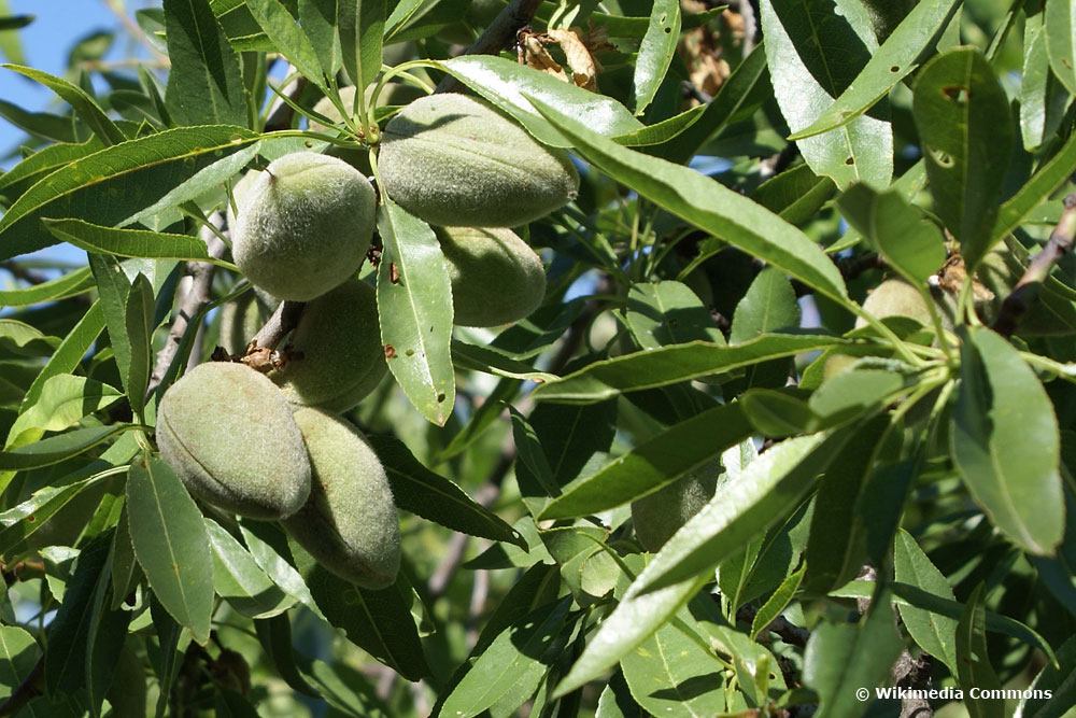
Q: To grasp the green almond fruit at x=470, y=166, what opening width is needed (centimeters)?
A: Roughly 2.6 centimeters.
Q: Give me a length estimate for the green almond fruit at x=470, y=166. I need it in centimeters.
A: 4.2 centimeters, roughly.
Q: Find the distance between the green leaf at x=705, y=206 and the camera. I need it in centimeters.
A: Its depth is about 27.8 centimeters.
